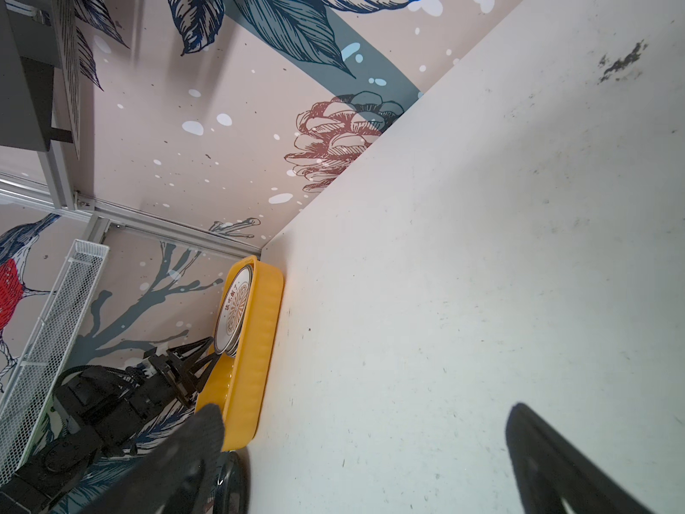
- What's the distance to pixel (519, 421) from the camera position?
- Close to 84 mm.
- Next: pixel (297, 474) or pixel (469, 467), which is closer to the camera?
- Closer: pixel (469, 467)
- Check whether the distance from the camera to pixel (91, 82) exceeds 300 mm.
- yes
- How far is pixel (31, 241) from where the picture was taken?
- About 637 mm.
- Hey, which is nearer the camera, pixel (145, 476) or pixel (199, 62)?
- Should be pixel (145, 476).
